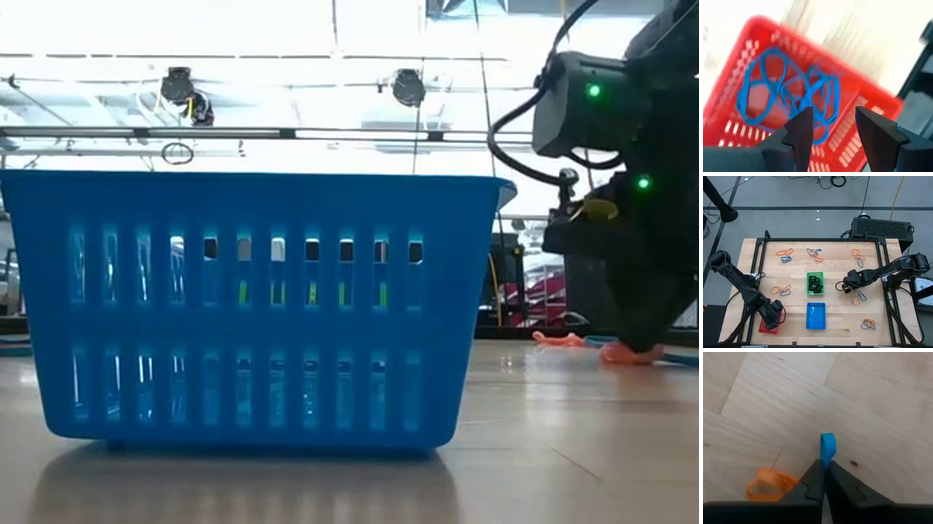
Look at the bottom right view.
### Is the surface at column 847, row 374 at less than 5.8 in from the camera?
yes

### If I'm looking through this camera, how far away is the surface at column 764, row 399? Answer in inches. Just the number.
4.0

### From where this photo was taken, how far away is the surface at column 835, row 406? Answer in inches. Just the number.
4.1

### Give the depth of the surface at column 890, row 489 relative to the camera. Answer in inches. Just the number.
4.4

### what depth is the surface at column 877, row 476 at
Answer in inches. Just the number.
4.3

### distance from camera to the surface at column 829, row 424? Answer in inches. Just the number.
4.2

